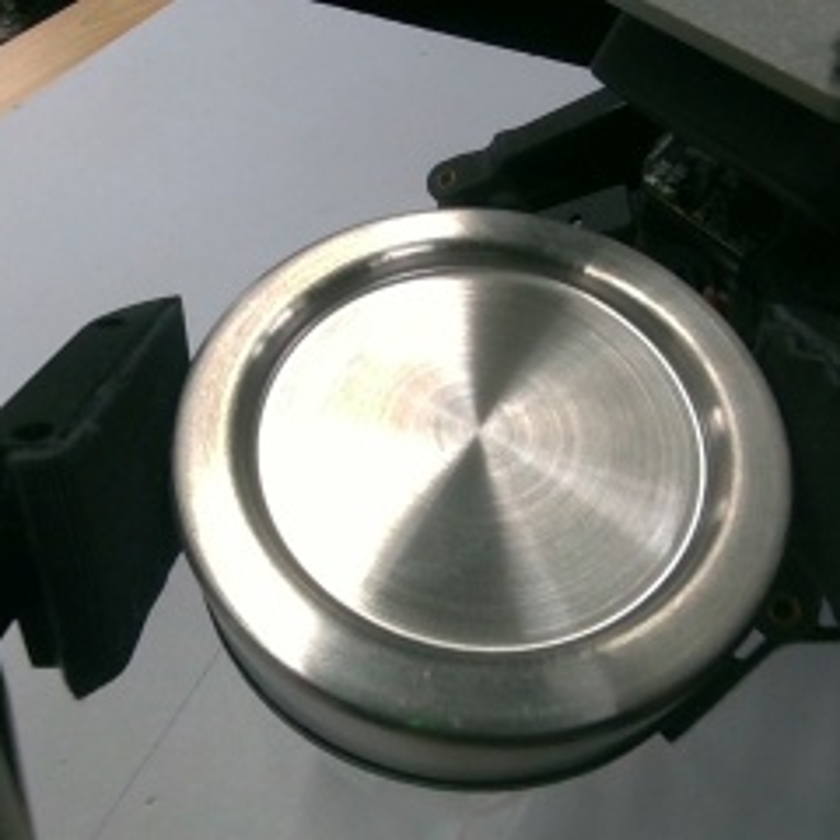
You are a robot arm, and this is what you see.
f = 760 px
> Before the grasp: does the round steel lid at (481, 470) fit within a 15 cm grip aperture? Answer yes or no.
Yes
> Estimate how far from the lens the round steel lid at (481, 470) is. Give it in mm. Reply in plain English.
Along the camera's viewing axis, the round steel lid at (481, 470) is 84 mm out.
